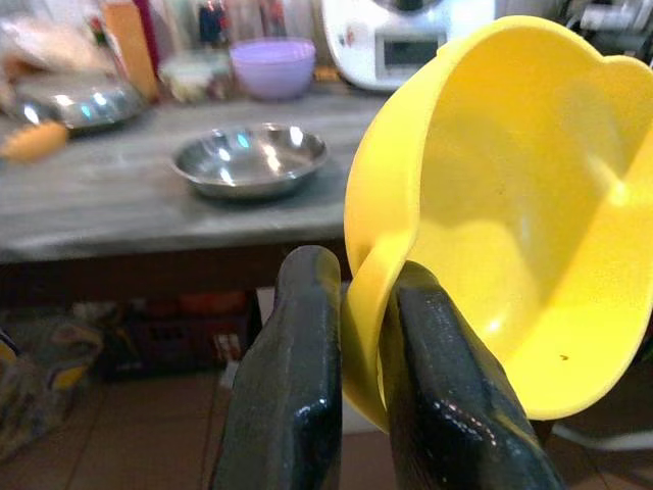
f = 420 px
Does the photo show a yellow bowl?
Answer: Yes
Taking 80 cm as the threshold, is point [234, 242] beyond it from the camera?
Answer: No
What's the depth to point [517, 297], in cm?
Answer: I'd say 17.0 cm.
